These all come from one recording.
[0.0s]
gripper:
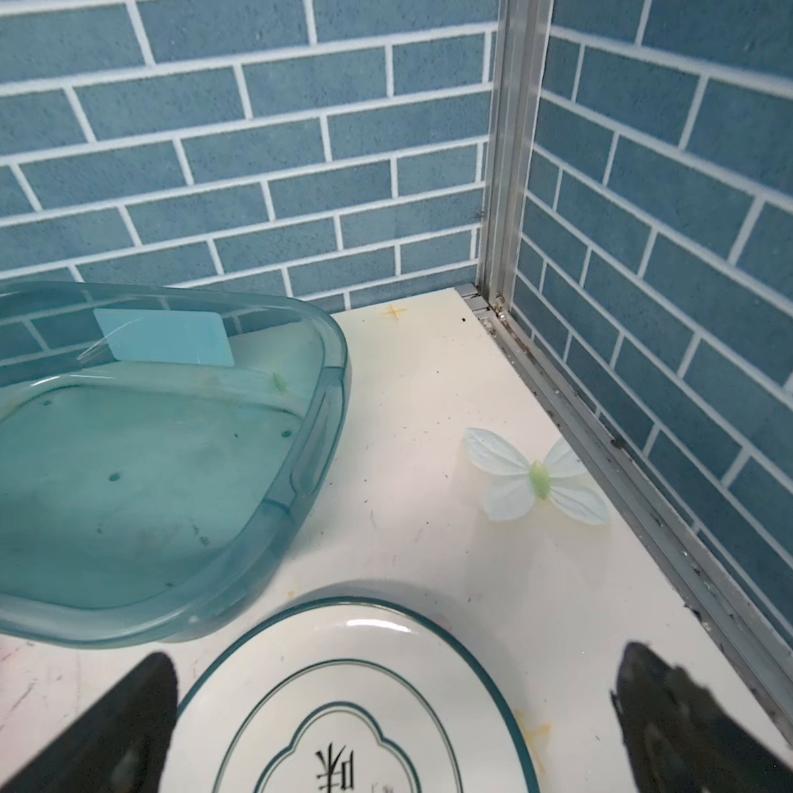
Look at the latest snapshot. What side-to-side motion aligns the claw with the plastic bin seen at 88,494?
left by 224 millimetres
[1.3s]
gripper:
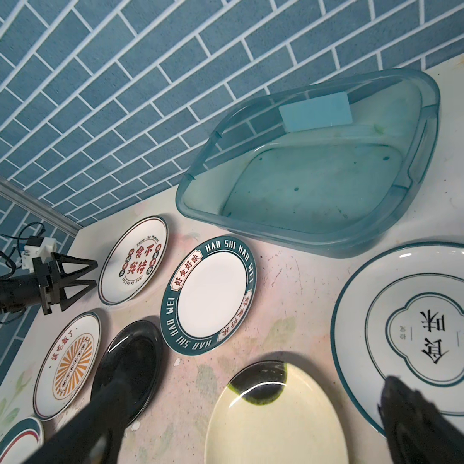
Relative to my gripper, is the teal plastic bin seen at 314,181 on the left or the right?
right
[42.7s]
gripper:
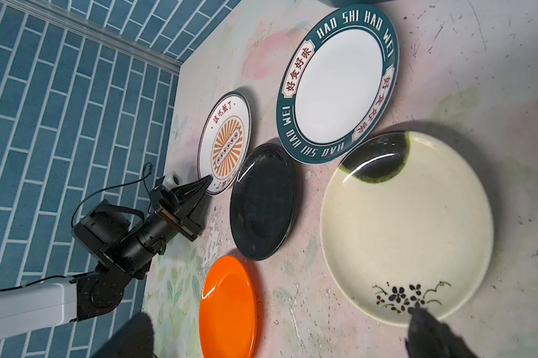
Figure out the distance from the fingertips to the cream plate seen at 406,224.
195 millimetres
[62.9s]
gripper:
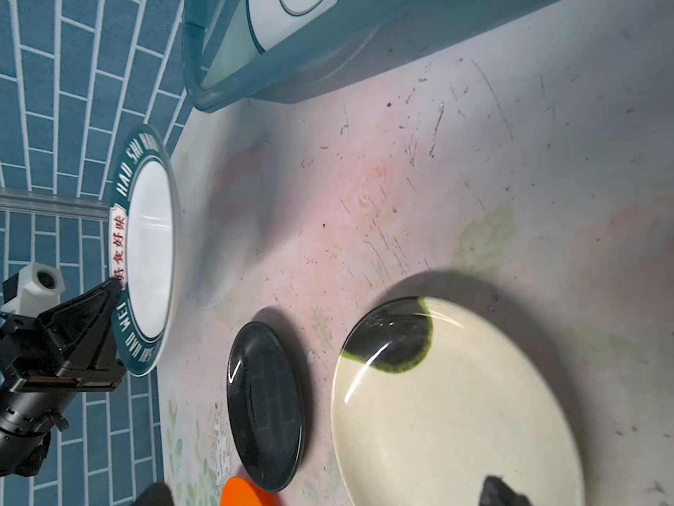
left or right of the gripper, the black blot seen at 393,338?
right
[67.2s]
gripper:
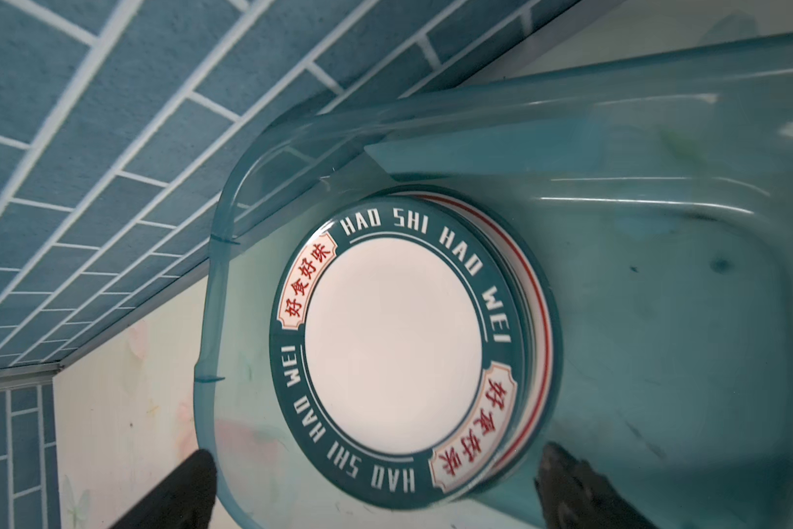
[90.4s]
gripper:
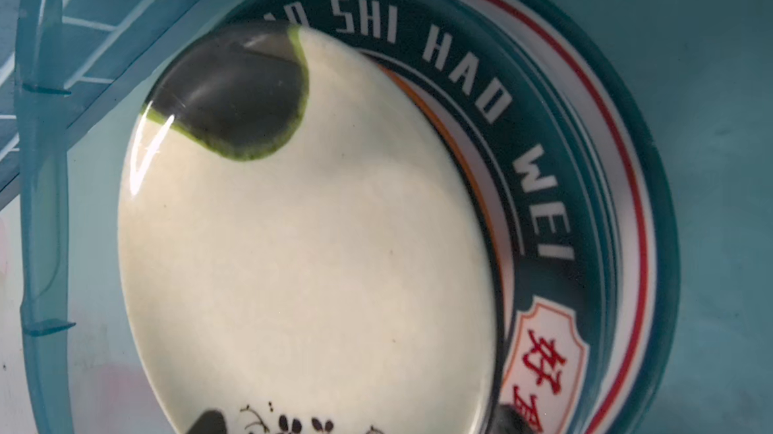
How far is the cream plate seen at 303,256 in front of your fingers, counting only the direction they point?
58 millimetres
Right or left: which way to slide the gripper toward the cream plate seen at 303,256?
left
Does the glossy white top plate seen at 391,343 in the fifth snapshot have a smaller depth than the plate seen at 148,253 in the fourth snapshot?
yes
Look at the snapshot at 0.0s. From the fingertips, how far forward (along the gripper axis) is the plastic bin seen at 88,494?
217 millimetres
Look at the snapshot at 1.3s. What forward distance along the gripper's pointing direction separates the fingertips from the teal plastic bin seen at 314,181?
354 millimetres
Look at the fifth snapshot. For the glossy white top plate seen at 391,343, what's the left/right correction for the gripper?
right by 17 millimetres
